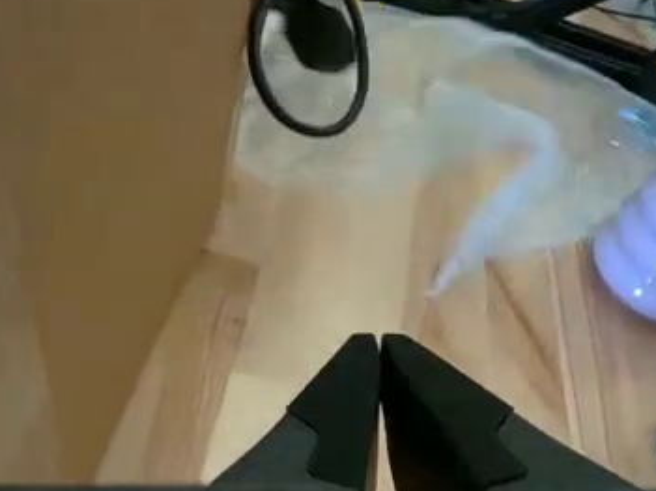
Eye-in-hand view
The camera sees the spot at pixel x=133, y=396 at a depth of 27.8cm.
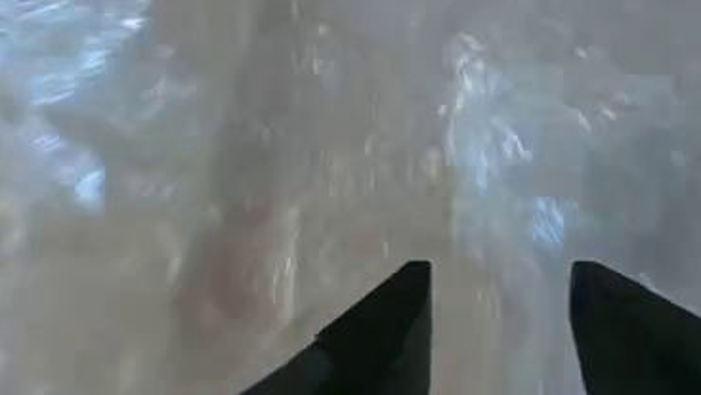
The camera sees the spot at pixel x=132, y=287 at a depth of 14.5cm.
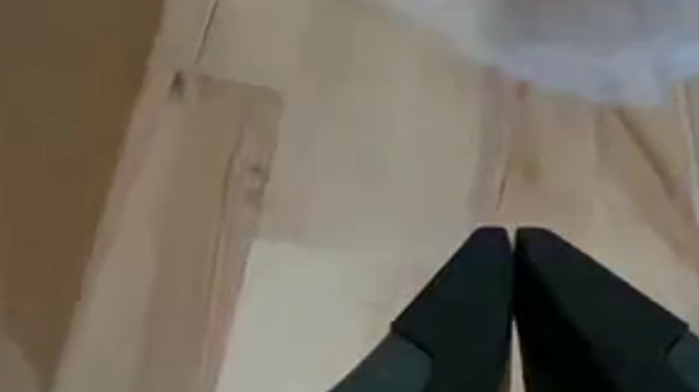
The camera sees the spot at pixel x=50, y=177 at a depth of 22.6cm.
